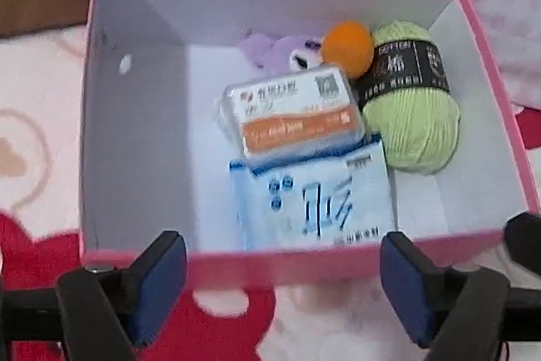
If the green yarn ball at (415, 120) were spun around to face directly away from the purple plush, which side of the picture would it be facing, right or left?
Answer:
Right
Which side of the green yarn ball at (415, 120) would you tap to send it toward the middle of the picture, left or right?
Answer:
Right
